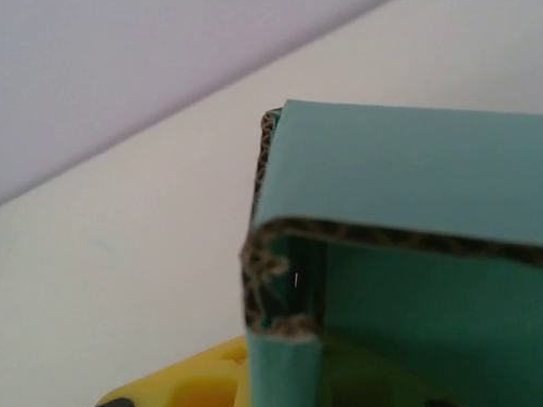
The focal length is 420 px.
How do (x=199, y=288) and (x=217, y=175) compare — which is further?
(x=217, y=175)

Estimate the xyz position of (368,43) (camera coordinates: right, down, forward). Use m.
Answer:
(0.088, -0.144, 0.377)

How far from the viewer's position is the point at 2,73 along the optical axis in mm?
402

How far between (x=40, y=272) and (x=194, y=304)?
22.3 cm

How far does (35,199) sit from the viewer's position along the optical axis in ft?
1.742

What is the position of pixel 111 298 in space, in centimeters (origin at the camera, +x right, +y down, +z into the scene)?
(-14.9, 8.8, 39.6)

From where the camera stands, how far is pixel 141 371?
0.345m

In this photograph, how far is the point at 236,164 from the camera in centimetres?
39.2

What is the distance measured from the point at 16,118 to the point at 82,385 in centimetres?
28.3

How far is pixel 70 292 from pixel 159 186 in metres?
0.138

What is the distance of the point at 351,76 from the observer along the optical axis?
371 mm

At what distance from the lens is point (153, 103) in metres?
0.456

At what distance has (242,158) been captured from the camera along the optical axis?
1.285 feet

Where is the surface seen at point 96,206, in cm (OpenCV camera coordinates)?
(-19.2, 0.4, 46.4)

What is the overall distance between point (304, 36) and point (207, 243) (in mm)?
221

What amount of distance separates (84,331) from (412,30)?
401 millimetres

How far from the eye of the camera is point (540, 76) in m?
0.290

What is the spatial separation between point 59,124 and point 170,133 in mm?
124

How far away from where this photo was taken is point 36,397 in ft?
1.277

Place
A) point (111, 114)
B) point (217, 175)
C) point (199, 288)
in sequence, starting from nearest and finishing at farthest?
point (199, 288) < point (217, 175) < point (111, 114)

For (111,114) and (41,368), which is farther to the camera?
(111,114)

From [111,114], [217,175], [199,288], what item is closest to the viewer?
[199,288]

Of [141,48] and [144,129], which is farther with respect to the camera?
[144,129]
